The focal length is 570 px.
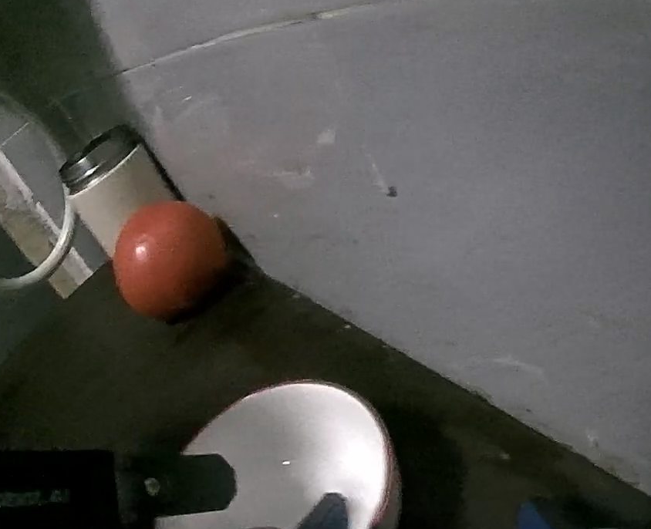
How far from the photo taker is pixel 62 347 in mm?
418

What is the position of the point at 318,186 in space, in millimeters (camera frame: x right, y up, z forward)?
(-3, 28, 206)

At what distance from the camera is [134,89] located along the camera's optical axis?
322 millimetres

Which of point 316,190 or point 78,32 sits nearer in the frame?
point 316,190

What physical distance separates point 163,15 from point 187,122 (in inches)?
2.89

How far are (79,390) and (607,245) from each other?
34.6cm

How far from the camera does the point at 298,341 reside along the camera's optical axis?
0.283m

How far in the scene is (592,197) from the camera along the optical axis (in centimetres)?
10.1

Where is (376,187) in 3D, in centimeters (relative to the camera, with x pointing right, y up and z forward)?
(1.5, 2.3, 17.2)

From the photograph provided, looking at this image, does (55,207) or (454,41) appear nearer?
(454,41)

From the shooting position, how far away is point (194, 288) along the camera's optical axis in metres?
0.335

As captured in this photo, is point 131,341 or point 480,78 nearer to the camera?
point 480,78

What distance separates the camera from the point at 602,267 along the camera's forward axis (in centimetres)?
11.1

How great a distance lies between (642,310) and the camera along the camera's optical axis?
0.355 feet

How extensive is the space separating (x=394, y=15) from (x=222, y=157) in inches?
6.80

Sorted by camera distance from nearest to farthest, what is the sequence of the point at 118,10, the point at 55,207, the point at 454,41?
the point at 454,41, the point at 118,10, the point at 55,207

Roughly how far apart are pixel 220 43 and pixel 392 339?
0.142m

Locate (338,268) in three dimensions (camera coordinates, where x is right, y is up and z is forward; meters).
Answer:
(0.005, -0.002, 0.245)

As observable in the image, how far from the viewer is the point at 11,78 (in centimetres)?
52.2

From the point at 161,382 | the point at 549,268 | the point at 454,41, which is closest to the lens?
the point at 454,41

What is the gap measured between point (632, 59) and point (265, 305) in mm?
264

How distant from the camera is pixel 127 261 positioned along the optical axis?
1.087ft

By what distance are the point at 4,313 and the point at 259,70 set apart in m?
1.025
